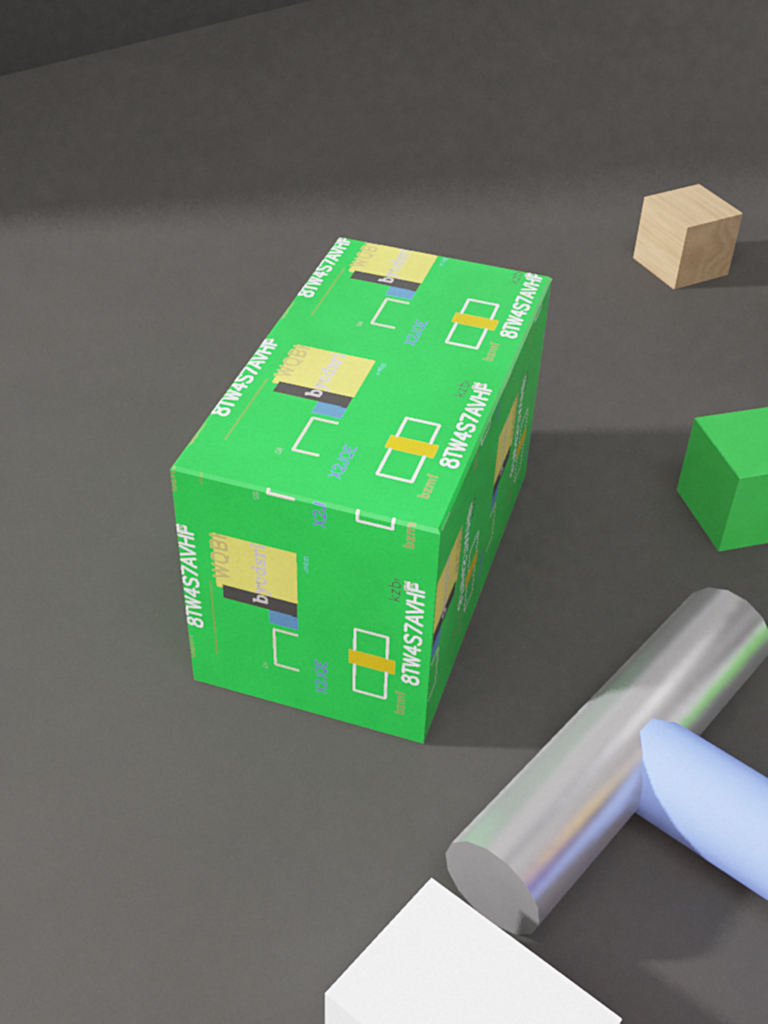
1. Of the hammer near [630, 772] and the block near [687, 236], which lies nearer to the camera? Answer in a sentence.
The nearer one is the hammer.
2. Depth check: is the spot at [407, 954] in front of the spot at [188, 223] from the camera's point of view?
Yes
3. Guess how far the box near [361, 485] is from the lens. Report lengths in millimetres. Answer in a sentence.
The camera is 286 millimetres from the box near [361, 485].
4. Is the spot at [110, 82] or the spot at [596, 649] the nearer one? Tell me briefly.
Looks like the spot at [596, 649].
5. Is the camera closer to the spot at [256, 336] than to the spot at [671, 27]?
Yes
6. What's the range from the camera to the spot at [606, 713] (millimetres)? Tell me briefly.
Looks like 303 millimetres.
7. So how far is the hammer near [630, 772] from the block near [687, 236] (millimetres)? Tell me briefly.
270 millimetres
